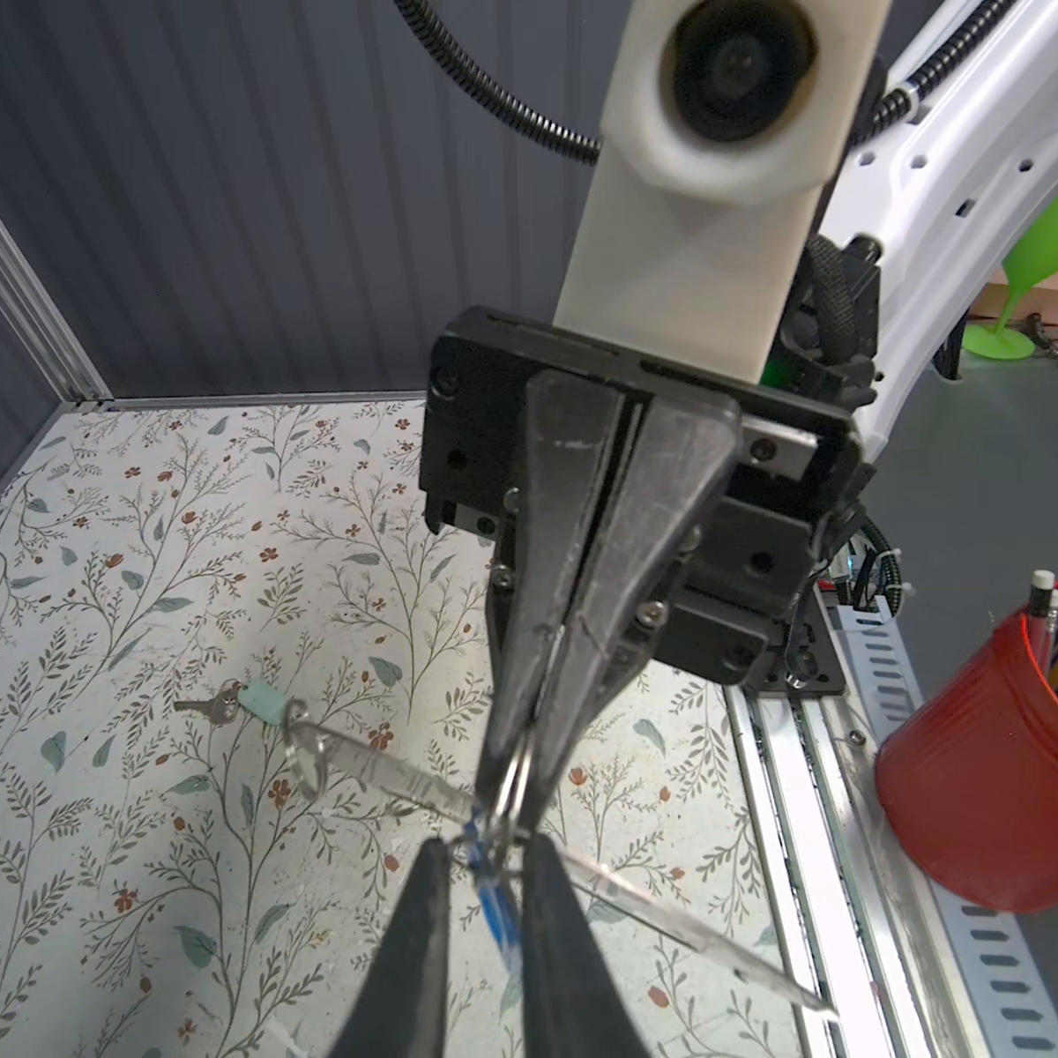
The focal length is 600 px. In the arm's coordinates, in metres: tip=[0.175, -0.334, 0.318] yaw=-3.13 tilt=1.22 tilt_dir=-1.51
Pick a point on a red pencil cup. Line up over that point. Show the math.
Red pencil cup: pixel (1018, 809)
Going straight down, the gripper lands at: (476, 873)
Gap right in the picture ≈ 0.236 m
Gap up in the picture ≈ 0.073 m
Picture right, in the arm's axes = (cos(yaw), sin(yaw)) = (cos(-3.13), sin(-3.13)) = (-1.000, -0.012)
Picture up, in the arm's axes = (-sin(yaw), cos(yaw)) = (0.012, -1.000)
Move = gap right * picture right + gap up * picture up = 0.236 * (-1.000, -0.012) + 0.073 * (0.012, -1.000) = (-0.235, -0.076) m
New position = tip + move = (0.175, -0.334) + (-0.235, -0.076) = (-0.060, -0.410) m
Length of the move = sqrt((-0.235)^2 + (-0.076)^2) = 0.247 m
Lined up already (within 0.02 m)? 0.247 >= 0.02, so no
